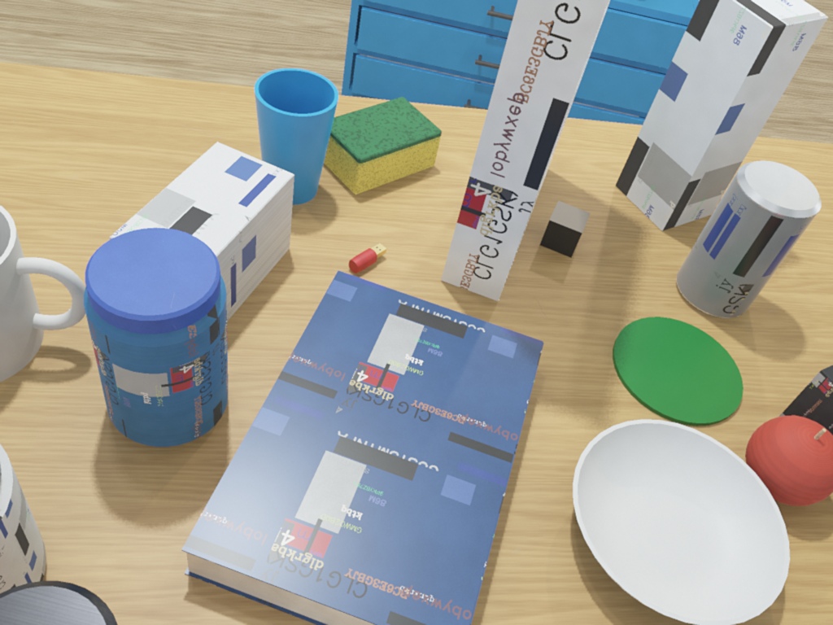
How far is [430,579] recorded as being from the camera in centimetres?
43.6

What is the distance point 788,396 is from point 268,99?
480 millimetres

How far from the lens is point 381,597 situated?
42.4 centimetres

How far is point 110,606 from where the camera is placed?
42.8 cm

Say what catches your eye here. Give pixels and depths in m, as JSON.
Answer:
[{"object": "sponge", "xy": [381, 144], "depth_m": 0.679}, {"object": "box", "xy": [715, 104], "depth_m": 0.640}]

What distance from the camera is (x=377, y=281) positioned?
2.054ft

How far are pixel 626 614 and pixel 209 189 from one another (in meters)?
0.393

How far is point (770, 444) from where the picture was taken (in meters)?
0.524

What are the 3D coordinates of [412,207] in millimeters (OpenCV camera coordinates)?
(-3, -93, 693)

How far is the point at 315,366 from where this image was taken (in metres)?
0.520

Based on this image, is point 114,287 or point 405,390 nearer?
point 114,287

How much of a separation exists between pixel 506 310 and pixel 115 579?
343 mm

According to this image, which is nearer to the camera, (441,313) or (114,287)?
(114,287)

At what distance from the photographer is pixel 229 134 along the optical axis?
71.8cm

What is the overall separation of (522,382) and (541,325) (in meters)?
0.095

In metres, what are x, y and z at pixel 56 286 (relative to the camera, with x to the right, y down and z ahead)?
(-0.263, -0.019, 0.568)

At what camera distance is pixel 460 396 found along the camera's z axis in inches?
20.60
